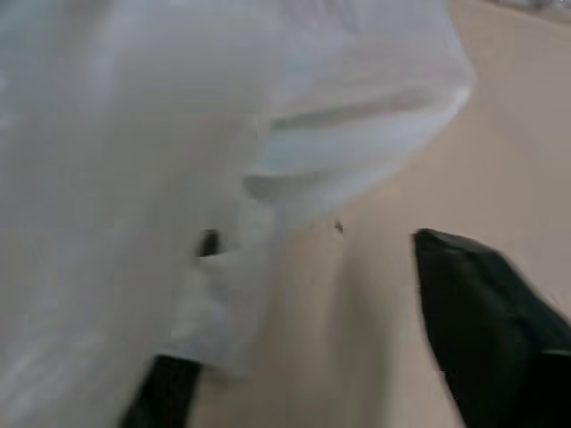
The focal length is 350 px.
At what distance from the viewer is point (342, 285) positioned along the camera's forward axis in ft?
0.383

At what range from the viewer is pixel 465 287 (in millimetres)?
68

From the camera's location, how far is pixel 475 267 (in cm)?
6.8

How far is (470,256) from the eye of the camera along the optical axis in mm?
71

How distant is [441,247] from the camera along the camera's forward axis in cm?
8.0

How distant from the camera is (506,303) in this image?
6.1 cm

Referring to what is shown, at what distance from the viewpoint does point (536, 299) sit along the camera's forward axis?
2.43 inches

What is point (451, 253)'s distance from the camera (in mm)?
75

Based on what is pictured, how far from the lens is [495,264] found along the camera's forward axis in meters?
0.068
